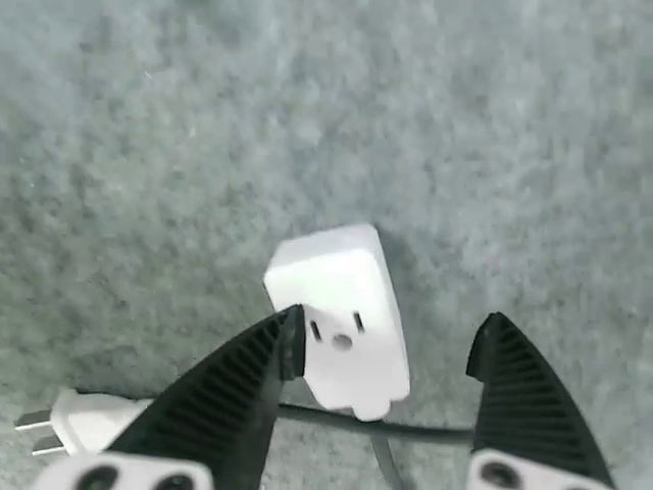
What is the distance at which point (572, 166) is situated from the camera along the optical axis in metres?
0.116

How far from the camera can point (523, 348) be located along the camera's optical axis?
10.6 centimetres

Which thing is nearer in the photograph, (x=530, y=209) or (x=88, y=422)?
(x=530, y=209)

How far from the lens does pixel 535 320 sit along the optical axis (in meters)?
0.136

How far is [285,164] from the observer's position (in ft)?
0.389

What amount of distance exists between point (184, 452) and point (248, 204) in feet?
0.211

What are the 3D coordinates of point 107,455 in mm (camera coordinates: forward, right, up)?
(73, -36, -33)

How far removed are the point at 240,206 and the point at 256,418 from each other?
56 millimetres

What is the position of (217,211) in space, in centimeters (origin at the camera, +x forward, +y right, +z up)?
(12.5, -3.2, 0.9)

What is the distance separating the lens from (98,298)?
0.138m

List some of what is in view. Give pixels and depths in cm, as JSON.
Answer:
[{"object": "round-cornered socket block", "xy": [341, 311], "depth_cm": 12.3}]

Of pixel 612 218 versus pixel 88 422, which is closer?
pixel 612 218

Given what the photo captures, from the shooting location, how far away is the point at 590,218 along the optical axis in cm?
12.2

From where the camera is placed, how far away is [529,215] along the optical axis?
12.2 centimetres

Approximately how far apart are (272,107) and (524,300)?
0.291ft

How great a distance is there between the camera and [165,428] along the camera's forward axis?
0.272ft

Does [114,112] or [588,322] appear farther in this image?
[588,322]

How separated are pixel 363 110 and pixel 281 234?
0.040m
